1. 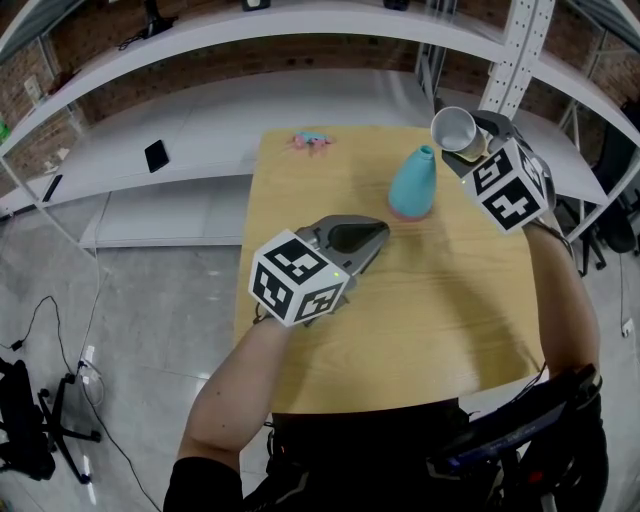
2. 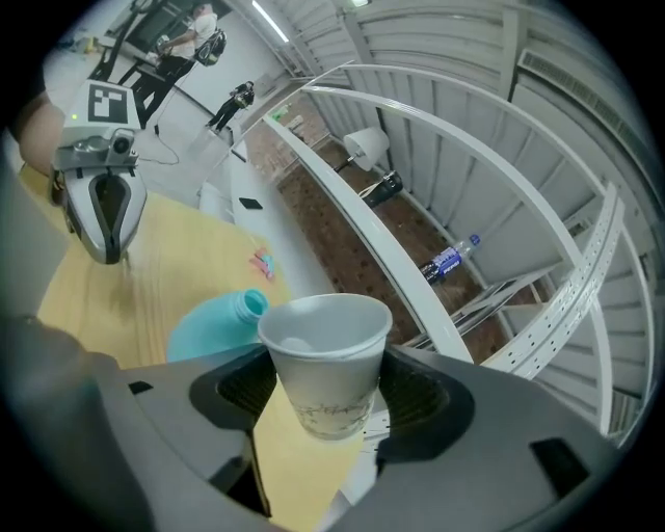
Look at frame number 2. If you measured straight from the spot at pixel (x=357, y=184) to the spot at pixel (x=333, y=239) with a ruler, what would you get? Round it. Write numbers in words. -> Fifty-three centimetres
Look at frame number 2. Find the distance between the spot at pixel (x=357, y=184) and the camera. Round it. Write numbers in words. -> One hundred twenty-two centimetres
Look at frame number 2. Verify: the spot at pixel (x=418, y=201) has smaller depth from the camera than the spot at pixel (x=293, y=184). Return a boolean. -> True
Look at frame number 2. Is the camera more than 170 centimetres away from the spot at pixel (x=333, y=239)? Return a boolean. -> False
